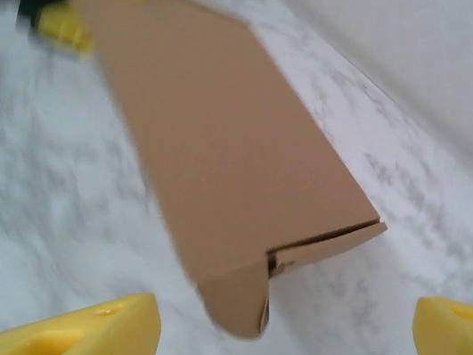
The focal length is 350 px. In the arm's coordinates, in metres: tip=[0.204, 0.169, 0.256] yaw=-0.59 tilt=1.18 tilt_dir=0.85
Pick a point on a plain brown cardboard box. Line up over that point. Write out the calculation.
Plain brown cardboard box: at (260, 201)
Where the gripper would land: below the image
Gap right in the image ≈ 0.008 m
Gap up in the image ≈ 0.101 m
Image right, in the arm's axes = (cos(yaw), sin(yaw)) = (cos(-0.59), sin(-0.59)) = (0.831, -0.556)
Image up, in the arm's axes = (-sin(yaw), cos(yaw)) = (0.556, 0.831)
Move = gap right × image right + gap up × image up = 0.008 × (0.831, -0.556) + 0.101 × (0.556, 0.831) = (0.063, 0.079) m
Target = tip + move = (0.204, 0.169) + (0.063, 0.079) = (0.267, 0.248) m
Length of the move = √(0.063² + 0.079²) = 0.101 m
Already lined up (within 0.02 m)? 0.101 ≥ 0.02, so no
